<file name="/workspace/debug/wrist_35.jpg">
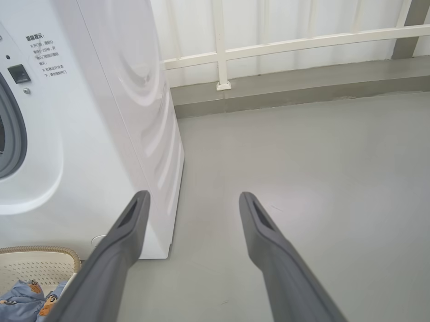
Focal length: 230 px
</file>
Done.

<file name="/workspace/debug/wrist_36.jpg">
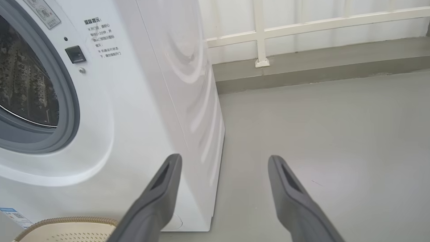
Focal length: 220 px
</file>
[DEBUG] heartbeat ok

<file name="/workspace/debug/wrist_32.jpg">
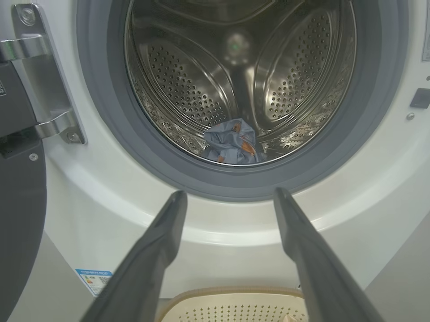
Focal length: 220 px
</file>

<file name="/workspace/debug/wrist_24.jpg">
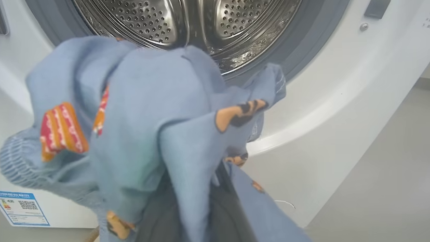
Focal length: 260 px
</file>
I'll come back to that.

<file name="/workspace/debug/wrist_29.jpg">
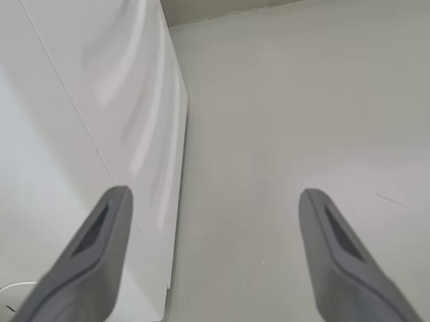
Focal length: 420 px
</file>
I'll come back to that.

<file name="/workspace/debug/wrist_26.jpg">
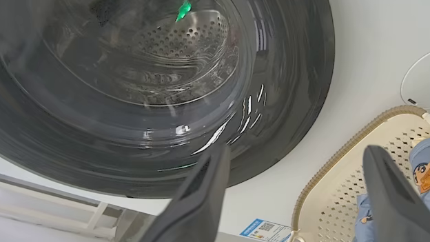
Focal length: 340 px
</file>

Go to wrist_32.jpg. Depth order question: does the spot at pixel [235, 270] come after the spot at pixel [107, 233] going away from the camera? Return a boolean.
true
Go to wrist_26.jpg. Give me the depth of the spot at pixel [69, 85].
about 49.7 centimeters
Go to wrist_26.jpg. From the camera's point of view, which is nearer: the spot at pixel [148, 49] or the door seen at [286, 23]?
the door seen at [286, 23]
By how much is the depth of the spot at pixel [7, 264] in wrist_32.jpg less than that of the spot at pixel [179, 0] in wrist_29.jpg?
74.3 centimeters
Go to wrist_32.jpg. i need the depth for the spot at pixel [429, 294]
about 46.6 centimeters
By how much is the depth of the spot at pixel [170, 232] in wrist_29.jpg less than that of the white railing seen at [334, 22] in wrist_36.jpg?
44.4 centimeters
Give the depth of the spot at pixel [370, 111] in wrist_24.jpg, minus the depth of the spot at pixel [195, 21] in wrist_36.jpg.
-18.5 centimeters
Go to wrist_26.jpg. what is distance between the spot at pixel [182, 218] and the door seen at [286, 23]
about 31.0 centimeters
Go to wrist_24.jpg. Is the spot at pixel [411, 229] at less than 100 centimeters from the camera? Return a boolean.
true
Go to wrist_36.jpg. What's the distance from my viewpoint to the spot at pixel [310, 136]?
about 74.3 centimeters
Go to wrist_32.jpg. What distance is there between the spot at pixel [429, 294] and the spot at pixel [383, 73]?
about 58.9 centimeters
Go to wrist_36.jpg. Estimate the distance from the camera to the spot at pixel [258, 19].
about 100.1 centimeters
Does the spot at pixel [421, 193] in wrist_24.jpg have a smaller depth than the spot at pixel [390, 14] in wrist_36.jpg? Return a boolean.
true
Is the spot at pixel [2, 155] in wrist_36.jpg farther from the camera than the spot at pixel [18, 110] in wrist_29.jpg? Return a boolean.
true
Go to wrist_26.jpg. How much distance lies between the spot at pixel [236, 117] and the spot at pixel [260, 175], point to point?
about 14.4 centimeters
